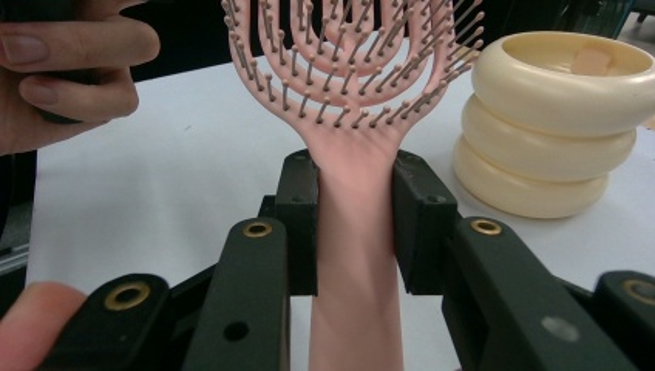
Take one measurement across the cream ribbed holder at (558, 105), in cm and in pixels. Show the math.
Real size ≈ 12.9 cm
Edges: (532, 216), (577, 35)
Size in pixels = sqrt((577 - 532)^2 + (216 - 35)^2) = 187 px
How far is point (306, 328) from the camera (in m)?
0.177
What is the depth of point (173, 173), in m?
0.280
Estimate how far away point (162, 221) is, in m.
0.238
